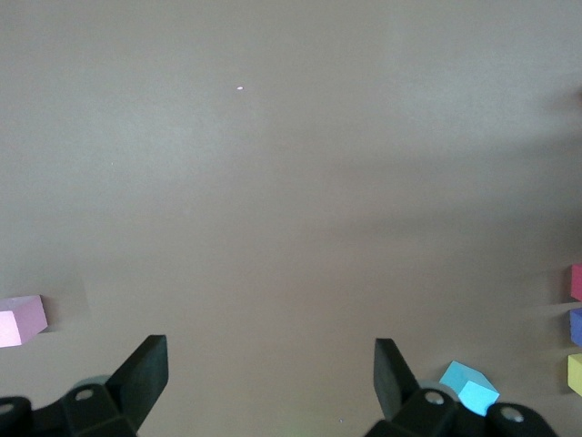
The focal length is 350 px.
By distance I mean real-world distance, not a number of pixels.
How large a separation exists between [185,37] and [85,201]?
0.302 meters

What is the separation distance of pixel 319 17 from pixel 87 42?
13.61 inches

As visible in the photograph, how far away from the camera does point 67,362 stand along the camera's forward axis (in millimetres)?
626

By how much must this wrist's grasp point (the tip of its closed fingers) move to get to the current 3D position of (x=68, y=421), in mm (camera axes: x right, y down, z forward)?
(-52, -7, -68)

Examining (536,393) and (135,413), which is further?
(536,393)

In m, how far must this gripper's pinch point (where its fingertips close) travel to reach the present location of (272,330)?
0.474

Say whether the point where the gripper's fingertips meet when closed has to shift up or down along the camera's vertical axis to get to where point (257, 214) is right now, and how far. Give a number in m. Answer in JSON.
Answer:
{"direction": "up", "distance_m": 0.075}

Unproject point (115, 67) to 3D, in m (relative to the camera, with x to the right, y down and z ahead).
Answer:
(-0.269, -0.233, 0.526)

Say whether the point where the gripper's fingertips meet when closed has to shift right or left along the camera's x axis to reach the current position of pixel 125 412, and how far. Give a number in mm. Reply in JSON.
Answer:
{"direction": "left", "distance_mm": 46}

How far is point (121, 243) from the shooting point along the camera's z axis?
1.914ft

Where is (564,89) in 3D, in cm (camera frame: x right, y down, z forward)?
(41.9, -20.6, 54.2)

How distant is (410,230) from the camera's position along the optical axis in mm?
585

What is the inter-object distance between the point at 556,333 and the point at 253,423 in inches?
22.70

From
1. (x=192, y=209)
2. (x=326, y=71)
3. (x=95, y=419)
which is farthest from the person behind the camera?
(x=192, y=209)

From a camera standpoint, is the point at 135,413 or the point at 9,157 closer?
the point at 135,413

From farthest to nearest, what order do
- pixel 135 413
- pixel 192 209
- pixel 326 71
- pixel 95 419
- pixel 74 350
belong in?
pixel 74 350 → pixel 192 209 → pixel 326 71 → pixel 135 413 → pixel 95 419

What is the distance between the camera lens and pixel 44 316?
0.605 metres

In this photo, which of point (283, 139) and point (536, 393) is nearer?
point (283, 139)

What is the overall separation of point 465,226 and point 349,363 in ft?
1.029

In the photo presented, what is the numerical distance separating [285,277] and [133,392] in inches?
18.99

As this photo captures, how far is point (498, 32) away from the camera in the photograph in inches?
20.62

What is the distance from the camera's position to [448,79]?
21.13 inches

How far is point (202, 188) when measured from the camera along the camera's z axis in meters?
0.566

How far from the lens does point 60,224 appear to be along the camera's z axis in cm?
57.5

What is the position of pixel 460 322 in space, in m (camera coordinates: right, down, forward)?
(0.295, 0.178, 0.621)

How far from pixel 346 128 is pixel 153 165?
0.311 metres

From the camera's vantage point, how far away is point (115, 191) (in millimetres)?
565
